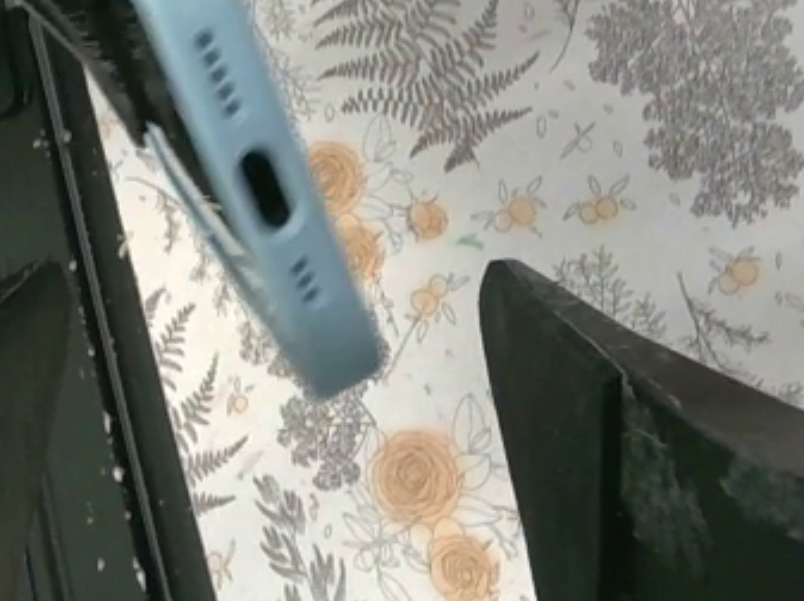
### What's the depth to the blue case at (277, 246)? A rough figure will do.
12 centimeters.

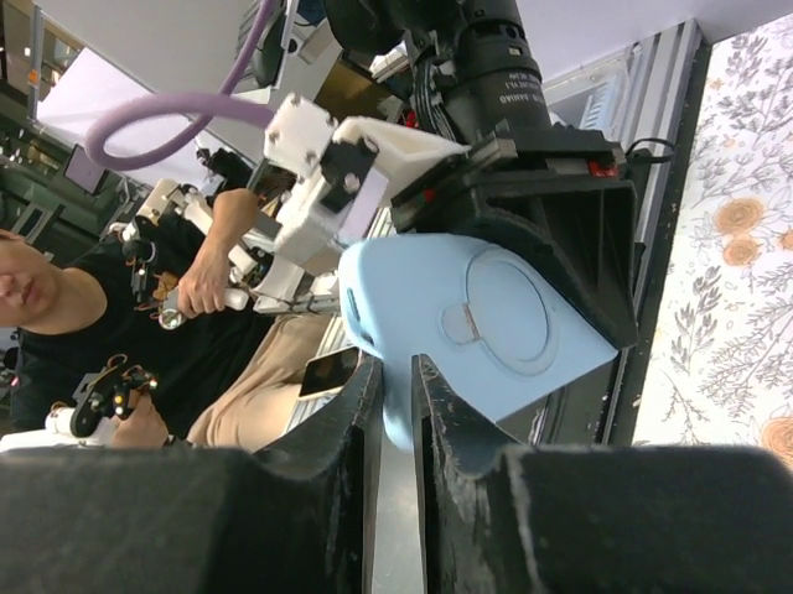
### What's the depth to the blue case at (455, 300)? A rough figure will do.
19 centimeters.

